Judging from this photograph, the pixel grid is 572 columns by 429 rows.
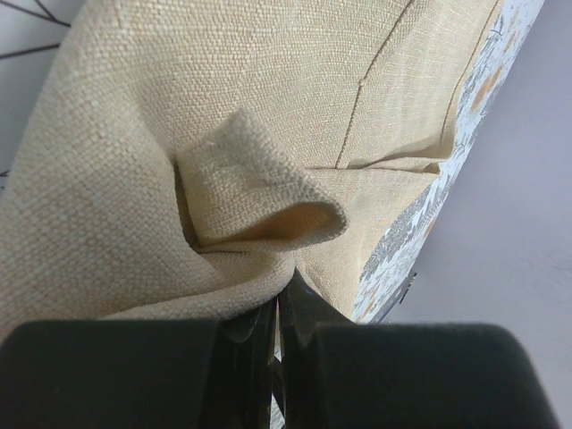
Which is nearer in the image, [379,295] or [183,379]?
[183,379]

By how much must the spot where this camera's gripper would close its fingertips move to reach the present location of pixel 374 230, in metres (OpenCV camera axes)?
(0.069, -0.009, 0.100)

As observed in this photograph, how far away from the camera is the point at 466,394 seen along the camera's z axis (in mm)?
29

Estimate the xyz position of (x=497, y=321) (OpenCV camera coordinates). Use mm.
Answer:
(384, 182, 610)

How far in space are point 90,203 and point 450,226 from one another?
615 millimetres

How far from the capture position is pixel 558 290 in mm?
524

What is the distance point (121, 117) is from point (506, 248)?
2.038 ft

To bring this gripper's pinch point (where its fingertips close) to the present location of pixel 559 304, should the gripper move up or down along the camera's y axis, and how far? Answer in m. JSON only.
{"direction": "down", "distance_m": 0.115}

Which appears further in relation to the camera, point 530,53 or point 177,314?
point 530,53

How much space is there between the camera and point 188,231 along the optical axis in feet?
0.328

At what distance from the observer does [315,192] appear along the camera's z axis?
9.5 centimetres

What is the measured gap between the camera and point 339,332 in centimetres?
3.3

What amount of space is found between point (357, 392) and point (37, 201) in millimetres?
63

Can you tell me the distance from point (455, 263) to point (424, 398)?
2.163ft

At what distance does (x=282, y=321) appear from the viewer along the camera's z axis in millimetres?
77

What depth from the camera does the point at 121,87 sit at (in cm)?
6.7

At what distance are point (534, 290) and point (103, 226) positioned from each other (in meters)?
0.658

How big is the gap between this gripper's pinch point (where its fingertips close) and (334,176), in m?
0.048

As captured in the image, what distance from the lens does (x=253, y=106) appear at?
101 mm

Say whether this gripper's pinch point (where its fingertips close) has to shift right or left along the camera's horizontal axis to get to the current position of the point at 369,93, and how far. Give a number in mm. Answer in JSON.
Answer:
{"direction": "right", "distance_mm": 41}

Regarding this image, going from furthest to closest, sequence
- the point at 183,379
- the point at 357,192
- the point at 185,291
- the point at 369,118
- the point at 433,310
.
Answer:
the point at 433,310
the point at 357,192
the point at 369,118
the point at 185,291
the point at 183,379

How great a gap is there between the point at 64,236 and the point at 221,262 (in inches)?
1.67

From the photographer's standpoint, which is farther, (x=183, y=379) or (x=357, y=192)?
(x=357, y=192)

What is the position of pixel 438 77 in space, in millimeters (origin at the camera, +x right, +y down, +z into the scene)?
(100, -88, 218)

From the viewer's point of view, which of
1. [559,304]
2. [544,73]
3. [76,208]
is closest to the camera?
[76,208]

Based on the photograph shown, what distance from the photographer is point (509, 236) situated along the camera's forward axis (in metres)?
0.535

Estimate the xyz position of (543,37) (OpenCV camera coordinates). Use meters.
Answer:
(0.322, -0.220, 0.422)
